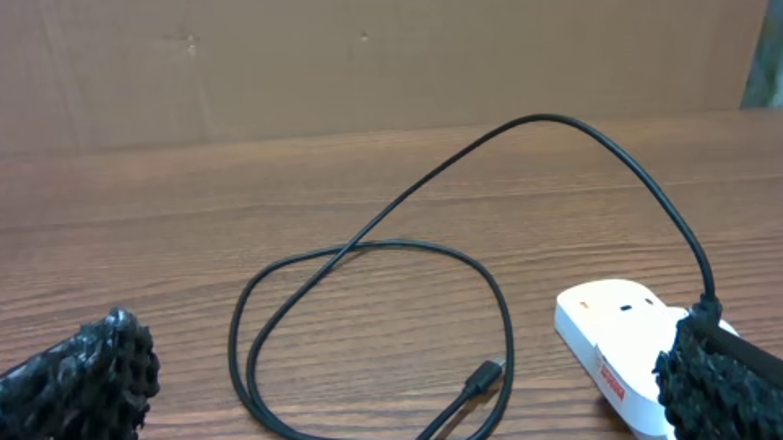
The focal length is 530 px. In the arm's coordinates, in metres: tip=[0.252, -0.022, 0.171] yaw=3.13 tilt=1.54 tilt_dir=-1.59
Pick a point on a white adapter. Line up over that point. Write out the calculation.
White adapter: at (613, 320)
Where the gripper would land: below the image
Gap right in the image ≈ 0.114 m
Gap up in the image ≈ 0.168 m
Image right, in the arm's axes = (cos(yaw), sin(yaw)) = (cos(3.13), sin(3.13)) = (-1.000, 0.012)
Image up, in the arm's axes = (-sin(yaw), cos(yaw)) = (-0.012, -1.000)
Move = gap right × image right + gap up × image up = 0.114 × (-1.000, 0.012) + 0.168 × (-0.012, -1.000) = (-0.116, -0.167) m
Goal = tip + move = (0.252, -0.022) + (-0.116, -0.167) = (0.136, -0.189) m
Length of the move = √((-0.116)² + (-0.167)²) = 0.203 m
Lined up already (within 0.02 m)? 0.203 ≥ 0.02, so no
